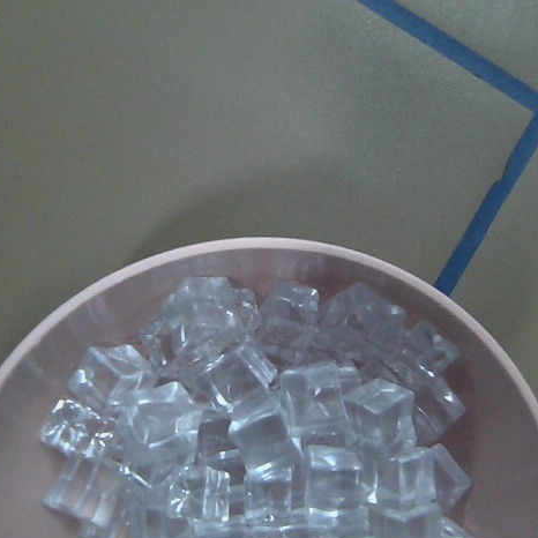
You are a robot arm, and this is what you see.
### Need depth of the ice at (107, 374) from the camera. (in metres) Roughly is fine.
roughly 0.20 m

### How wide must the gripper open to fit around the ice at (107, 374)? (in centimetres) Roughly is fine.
roughly 3 cm

